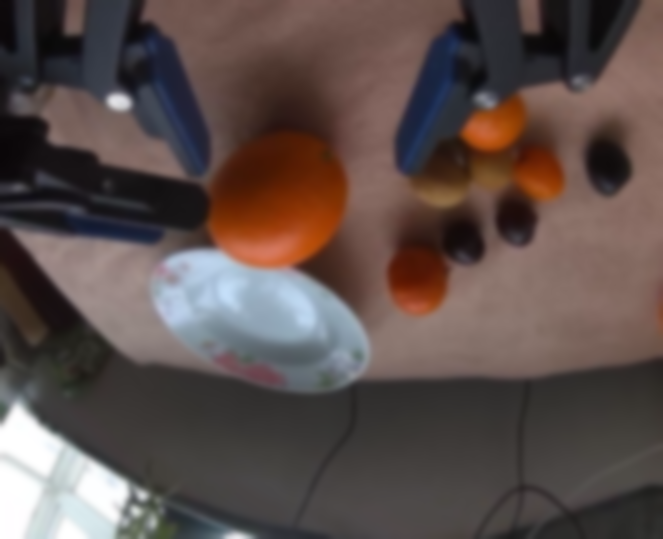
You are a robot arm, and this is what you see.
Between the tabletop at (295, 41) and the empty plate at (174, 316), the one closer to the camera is the tabletop.
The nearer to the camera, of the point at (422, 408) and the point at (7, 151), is the point at (7, 151).
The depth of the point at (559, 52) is 6.0 cm.
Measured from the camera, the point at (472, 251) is 18.5 cm away.
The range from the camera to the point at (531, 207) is 17.3 cm.
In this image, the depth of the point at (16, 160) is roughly 6.1 cm.
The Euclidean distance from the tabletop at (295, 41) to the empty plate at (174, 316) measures 24.4 cm.
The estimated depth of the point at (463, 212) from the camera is 18.8 cm.
